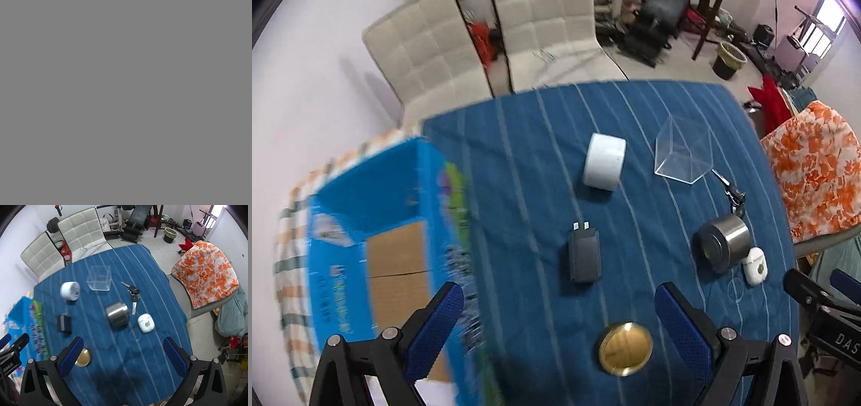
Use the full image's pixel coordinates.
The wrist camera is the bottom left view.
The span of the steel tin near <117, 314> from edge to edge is 58mm.
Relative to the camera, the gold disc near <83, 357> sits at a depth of 255mm.
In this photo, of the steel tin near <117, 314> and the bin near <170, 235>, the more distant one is the bin.
